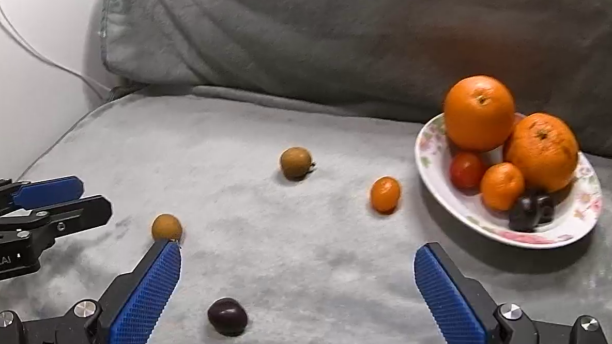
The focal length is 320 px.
Operator: Does a 10 mm opening suffice to grasp the small orange fruit at (384, 194) across its width? (Y/N)
Robot: N
Operator: Can you tell me whether the small orange fruit at (384, 194) or the dark plum at (227, 315) is closer to the camera?
Robot: the dark plum
Operator: Does the brown round fruit at (295, 163) measure less than 60 mm from side to side? (Y/N)
Robot: Y
Operator: please estimate depth for the brown round fruit at (295, 163)
Robot: 270 mm
